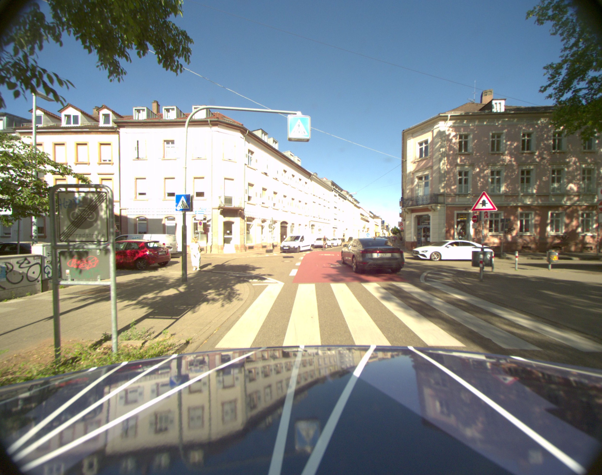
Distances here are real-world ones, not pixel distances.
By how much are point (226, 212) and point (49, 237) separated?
18.2m

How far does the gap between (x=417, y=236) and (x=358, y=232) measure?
55.1 m

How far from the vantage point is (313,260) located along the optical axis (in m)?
15.3

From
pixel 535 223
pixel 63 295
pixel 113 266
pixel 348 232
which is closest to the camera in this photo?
pixel 63 295

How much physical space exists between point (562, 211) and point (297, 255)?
2339cm

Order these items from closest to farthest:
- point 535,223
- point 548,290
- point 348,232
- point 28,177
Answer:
point 28,177, point 548,290, point 535,223, point 348,232

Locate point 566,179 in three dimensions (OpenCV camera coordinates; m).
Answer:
(22.83, -5.18, 18.25)

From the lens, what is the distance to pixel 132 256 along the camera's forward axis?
10319mm

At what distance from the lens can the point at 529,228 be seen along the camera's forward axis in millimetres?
18752

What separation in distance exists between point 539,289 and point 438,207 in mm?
12898

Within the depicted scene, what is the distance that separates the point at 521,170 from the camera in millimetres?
18361

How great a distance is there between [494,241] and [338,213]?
111 feet

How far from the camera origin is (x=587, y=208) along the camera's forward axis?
18208mm

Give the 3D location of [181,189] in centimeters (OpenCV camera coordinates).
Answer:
(-1116, -469, 1959)

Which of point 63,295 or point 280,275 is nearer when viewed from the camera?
point 63,295

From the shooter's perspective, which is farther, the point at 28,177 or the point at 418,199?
the point at 418,199

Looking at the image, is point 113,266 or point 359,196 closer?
point 113,266

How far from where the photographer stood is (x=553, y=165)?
1829 cm

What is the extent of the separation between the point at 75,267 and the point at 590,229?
34.3 meters

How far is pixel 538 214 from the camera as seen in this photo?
60.5 feet

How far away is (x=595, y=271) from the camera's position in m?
11.6

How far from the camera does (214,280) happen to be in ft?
28.0

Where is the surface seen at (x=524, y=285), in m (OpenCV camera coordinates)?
(7.81, 1.62, 7.43)
